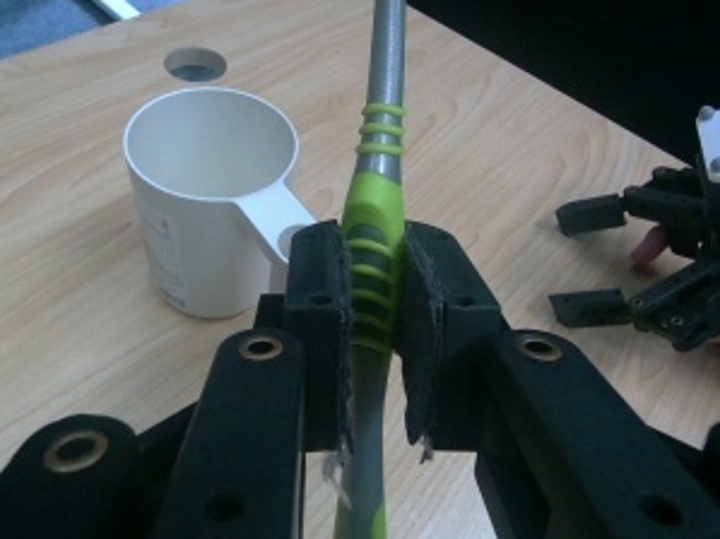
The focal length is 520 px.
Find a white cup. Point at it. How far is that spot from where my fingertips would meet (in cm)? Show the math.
Where the fingertips would meet: pixel (364, 285), depth: about 11.4 cm
White cup: pixel (213, 140), depth: about 26.5 cm
Forward = object depth - fingertip depth = 26.5 - 11.4 = 15.1 cm
Right of the fingertips: about -6.4 cm
Down from the fingertips: about -6.3 cm
Total distance = sqrt(forward^2 + right^2 + down^2) = sqrt(15.1^2 + (-6.4)^2 + (-6.3)^2) = 17.6 cm
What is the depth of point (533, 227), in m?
0.372
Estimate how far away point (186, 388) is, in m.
0.257
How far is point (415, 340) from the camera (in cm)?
8.9
